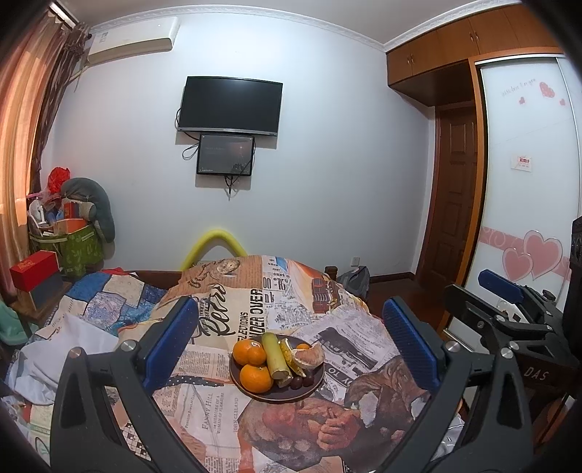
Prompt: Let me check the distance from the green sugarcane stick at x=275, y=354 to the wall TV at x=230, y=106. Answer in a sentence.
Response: It comes to 60.8 in.

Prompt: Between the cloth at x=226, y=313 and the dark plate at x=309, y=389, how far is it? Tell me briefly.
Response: 14.4 in

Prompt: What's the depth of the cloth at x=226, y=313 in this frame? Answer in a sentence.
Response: Its depth is about 24.5 in.

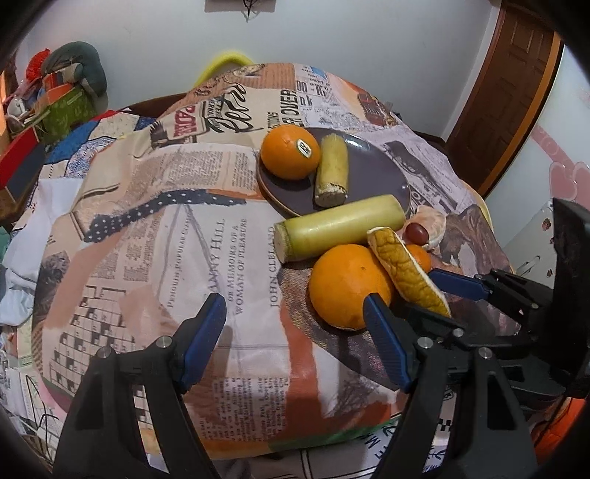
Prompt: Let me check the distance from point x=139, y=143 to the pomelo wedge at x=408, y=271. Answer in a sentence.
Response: It comes to 15.0 in.

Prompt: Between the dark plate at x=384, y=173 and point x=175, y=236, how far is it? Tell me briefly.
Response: 10.4 in

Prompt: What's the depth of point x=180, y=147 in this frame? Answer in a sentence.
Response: Its depth is about 9.9 in.

